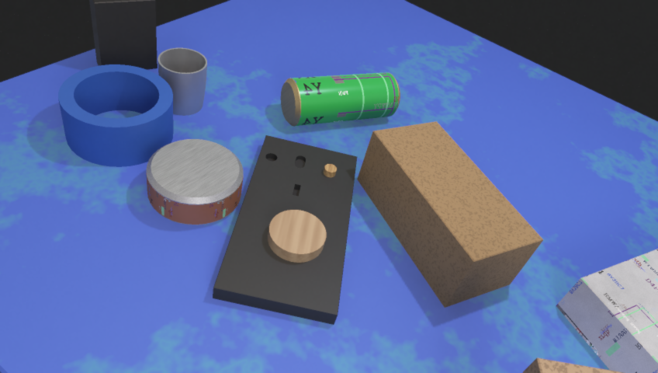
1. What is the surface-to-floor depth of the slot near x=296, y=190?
0.7 cm
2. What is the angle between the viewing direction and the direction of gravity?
47°
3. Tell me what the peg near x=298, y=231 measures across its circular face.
5.0 cm
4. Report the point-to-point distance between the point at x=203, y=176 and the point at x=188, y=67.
17.6 cm
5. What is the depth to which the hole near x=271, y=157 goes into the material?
0.7 cm
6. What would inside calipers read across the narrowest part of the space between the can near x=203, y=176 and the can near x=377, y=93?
9.9 cm
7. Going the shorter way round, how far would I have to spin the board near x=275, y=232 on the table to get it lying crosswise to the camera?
83°
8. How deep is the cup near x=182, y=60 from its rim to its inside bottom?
5.2 cm
